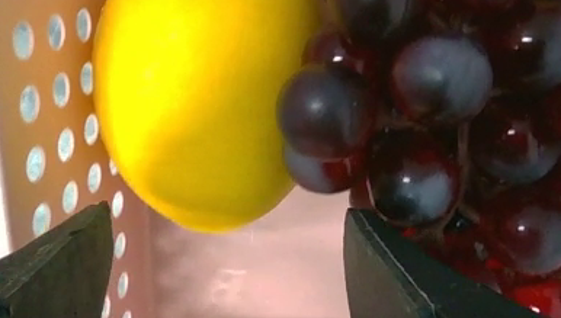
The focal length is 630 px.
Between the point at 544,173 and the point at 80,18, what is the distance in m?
0.125

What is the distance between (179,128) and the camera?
151 mm

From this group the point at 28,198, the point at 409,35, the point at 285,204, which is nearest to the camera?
the point at 409,35

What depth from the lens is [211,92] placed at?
14.6cm

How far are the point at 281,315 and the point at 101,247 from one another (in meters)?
0.113

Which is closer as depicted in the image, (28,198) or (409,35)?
(409,35)

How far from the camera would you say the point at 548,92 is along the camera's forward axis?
0.138 metres

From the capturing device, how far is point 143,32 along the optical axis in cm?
14.8

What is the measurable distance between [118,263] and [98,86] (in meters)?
0.069

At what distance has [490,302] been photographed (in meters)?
0.089

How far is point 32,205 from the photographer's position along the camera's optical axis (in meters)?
0.150

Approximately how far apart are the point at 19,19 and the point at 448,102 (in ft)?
0.309

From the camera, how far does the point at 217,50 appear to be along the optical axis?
14.4 centimetres

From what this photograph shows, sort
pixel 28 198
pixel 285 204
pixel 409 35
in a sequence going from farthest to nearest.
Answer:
pixel 285 204 > pixel 28 198 > pixel 409 35

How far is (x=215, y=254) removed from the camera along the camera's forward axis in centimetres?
23.0

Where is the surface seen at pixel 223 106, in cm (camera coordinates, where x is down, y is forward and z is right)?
(-1.2, 14.8, -1.4)

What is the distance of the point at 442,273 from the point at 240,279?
0.460 ft

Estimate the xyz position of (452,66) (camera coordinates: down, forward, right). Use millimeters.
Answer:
(-18, 121, 33)

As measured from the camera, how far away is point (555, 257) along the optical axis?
0.145m

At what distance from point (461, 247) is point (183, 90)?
2.97 inches

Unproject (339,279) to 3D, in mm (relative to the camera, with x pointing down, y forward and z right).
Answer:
(43, 229, 21)

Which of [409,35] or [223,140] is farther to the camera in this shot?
[223,140]
